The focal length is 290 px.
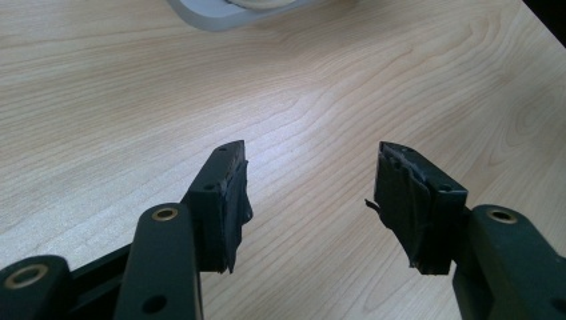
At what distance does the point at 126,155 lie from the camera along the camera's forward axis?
14.8 cm

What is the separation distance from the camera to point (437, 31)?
0.32m

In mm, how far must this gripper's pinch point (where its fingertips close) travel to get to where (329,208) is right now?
73

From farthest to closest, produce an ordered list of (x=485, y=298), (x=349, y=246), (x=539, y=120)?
(x=539, y=120) > (x=349, y=246) > (x=485, y=298)

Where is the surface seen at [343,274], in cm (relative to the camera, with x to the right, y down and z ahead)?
(3.5, 6.6, 16.6)

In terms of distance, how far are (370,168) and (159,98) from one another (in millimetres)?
144

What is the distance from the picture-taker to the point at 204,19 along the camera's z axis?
191 mm

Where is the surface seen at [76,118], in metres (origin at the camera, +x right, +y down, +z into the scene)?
(-0.105, -0.021, 0.146)

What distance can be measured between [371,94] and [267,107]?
3.77 inches

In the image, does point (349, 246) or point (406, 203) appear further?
point (349, 246)

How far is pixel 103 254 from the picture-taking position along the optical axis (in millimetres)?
128

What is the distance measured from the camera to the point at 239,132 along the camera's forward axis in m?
0.18

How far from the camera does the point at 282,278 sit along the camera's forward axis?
0.501 feet

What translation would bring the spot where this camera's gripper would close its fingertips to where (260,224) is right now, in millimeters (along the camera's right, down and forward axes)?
(-22, 28, 46)

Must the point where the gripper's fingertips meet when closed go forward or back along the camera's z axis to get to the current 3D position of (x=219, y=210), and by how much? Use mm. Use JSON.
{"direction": "back", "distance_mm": 40}

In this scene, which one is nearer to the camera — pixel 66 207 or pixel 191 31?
pixel 66 207

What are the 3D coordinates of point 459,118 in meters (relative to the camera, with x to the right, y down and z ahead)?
(0.165, -0.039, 0.269)

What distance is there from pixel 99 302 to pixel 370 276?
0.15 metres

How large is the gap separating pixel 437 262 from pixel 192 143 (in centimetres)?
13.1

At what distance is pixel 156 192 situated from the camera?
146 mm

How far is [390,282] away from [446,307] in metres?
0.04

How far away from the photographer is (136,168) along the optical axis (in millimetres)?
147

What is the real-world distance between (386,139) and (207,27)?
0.15 metres

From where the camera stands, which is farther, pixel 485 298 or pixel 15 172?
pixel 15 172

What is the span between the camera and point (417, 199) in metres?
0.08

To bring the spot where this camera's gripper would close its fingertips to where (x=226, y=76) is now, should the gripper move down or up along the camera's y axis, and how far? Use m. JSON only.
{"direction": "up", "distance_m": 0.062}

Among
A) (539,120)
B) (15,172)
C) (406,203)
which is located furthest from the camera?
(539,120)
